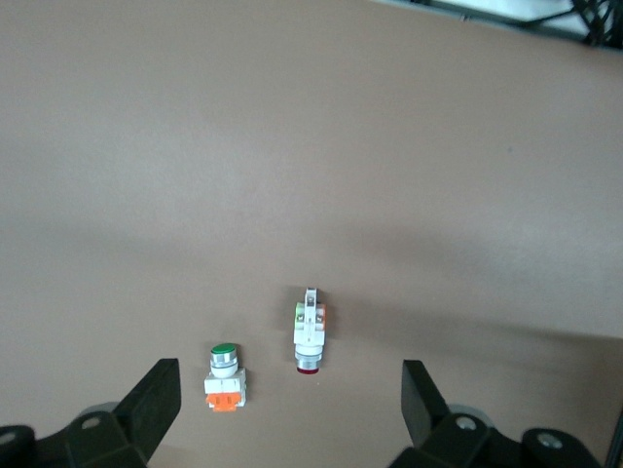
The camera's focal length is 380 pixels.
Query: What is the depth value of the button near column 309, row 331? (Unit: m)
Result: Close to 0.373m.
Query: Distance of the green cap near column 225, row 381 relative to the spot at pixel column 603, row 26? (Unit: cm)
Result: The distance is about 51.4cm.
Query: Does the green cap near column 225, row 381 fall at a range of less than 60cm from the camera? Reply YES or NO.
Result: YES
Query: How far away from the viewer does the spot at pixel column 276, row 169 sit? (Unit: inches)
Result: 15.6in, roughly.
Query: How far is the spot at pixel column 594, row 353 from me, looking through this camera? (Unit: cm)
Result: The camera is 40.4cm from the spot at pixel column 594, row 353.
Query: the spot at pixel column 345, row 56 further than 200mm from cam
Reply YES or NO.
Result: YES
